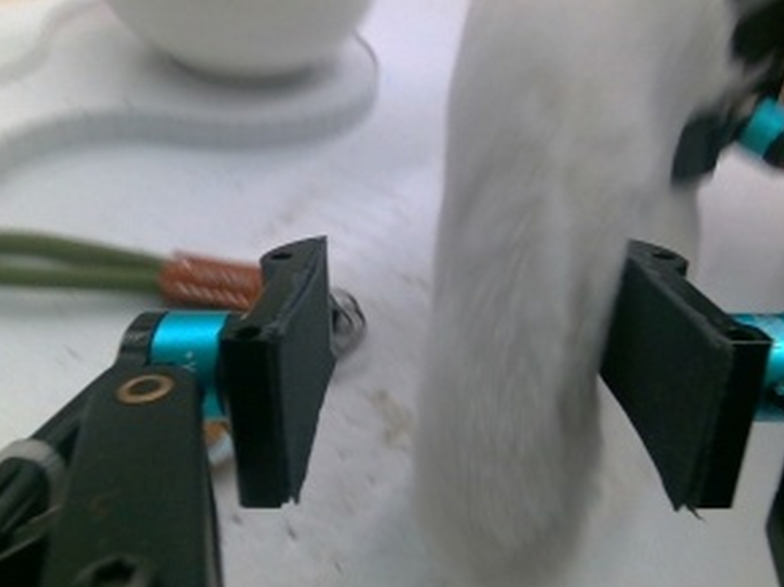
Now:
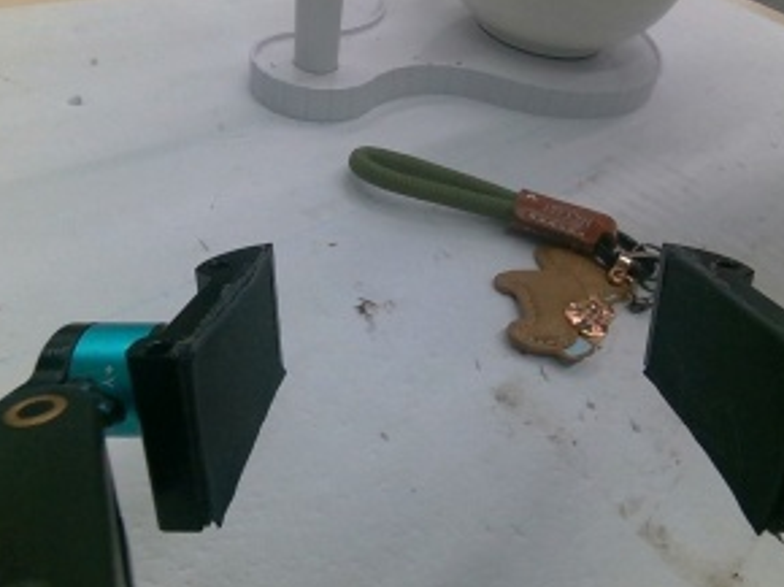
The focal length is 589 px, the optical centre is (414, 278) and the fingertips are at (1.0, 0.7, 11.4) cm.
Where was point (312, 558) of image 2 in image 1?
out of view
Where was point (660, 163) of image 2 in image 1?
[373, 186]
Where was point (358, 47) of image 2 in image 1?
[2, 100]
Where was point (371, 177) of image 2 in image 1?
out of view
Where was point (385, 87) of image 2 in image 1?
[24, 147]
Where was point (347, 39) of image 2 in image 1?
out of view
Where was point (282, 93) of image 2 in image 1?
out of view
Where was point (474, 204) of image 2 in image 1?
[119, 282]
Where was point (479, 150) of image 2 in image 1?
[152, 205]
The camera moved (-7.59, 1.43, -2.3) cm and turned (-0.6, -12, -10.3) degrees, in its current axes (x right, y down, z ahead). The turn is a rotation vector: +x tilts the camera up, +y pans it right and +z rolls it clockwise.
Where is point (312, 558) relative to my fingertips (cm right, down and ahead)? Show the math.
In image 1: out of view, so can't triangulate
Estimated depth ≈ 13.2 cm
Right of the camera = (x - centre x) * depth / focal length = (312 - 414) * 13.2 / 589 = -2.3 cm
Down from the camera = (y - centre y) * depth / focal length = (558 - 278) * 13.2 / 589 = 6.3 cm
Offset = (right, down, depth) - fingertips = (-2.3, 6.3, 13.2) - (1.0, 0.7, 11.4) = (-3.3, 5.6, 1.8) cm
Is that point where the fingertips would close? no
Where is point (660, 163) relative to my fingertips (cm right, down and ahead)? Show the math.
In image 1: (373, 186)
Lens distortion: small
With the camera's turn undone = (373, 186) rotated by (0.6, 12, 10.3) degrees = (514, 184)
Disparity in x = 514 - 660 = -146 px
Pixels from centre = 514 - 414 = 100 px
Depth = (focal length * move right - pixels from centre * move ahead) / disparity = (589 * (-7.59) - 100 * (-2.3)) / (-146) = (-4470.51 - (-230)) / (-146) = -4240.51 / (-146) = 29.0 cm
Right of the camera = (x - centre x) * depth / focal length = (660 - 414) * 29.0 / 589 = 12.1 cm
Down from the camera = (y - centre y) * depth / focal length = (163 - 278) * 29.0 / 589 = -5.7 cm
Offset = (right, down, depth) - fingertips = (12.1, -5.7, 29.0) - (1.0, 0.7, 11.4) = (11.1, -6.4, 17.6) cm
Is that point where the fingertips would close? no
